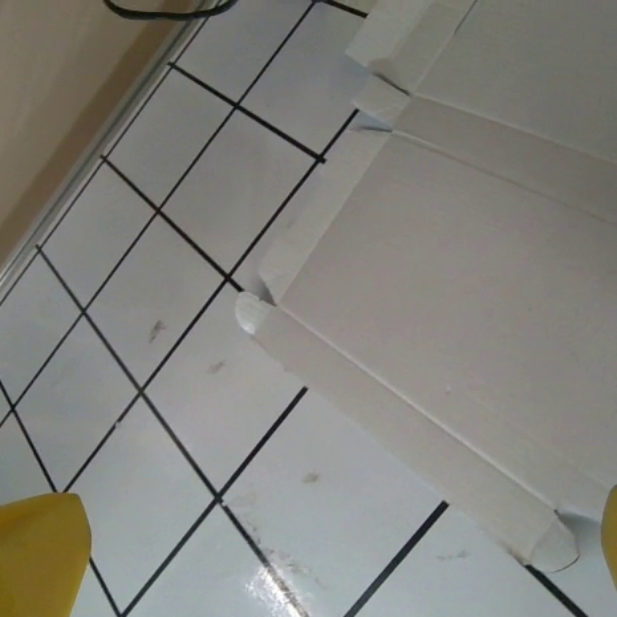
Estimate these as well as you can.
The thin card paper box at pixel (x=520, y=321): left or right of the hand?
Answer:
right
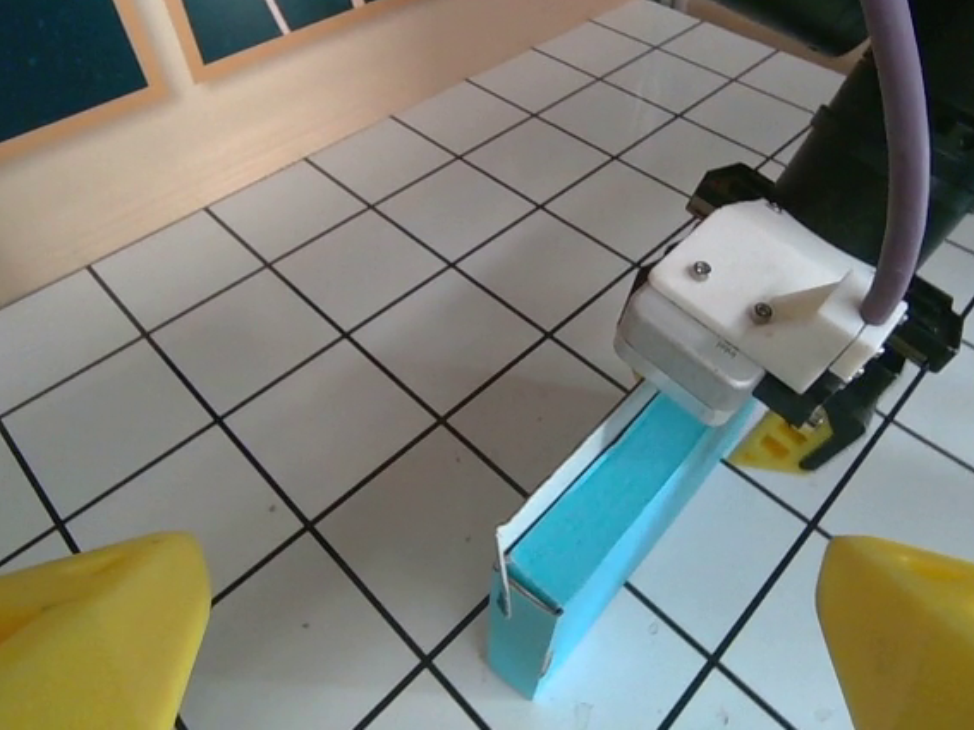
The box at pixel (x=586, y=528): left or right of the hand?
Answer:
right
